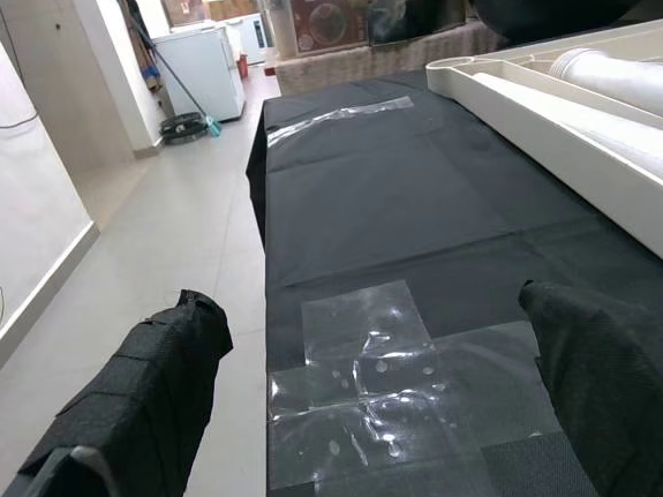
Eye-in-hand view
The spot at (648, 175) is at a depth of 21.6 cm.
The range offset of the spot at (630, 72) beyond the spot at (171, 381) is 26.8 cm.
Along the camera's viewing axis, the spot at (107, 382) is 7.0 cm out.
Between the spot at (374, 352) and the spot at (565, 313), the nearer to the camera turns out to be the spot at (565, 313).
